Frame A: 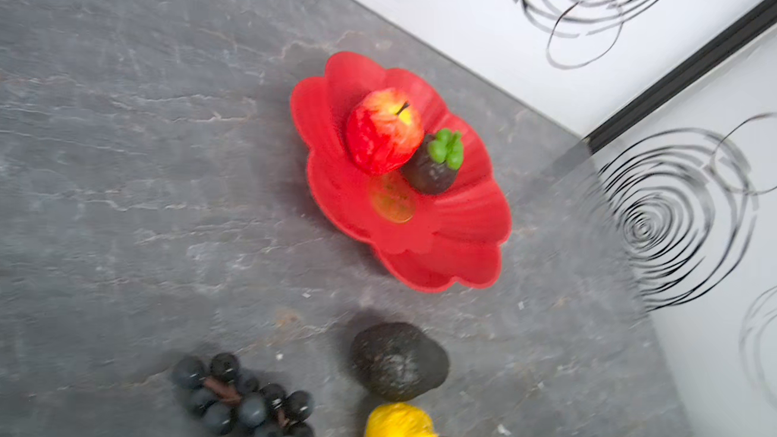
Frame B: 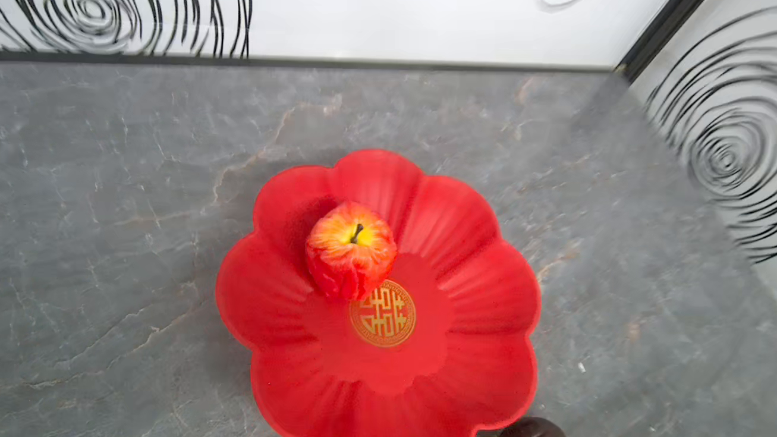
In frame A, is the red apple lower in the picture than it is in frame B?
No

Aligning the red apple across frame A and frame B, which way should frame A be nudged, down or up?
Down

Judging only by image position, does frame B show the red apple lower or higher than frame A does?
Lower

